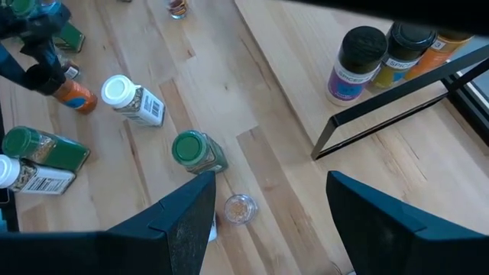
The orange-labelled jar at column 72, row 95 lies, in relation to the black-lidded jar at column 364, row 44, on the left side of it in the image.
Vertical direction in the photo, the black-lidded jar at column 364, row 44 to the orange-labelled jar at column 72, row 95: down.
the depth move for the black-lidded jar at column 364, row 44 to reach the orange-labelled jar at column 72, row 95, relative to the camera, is farther
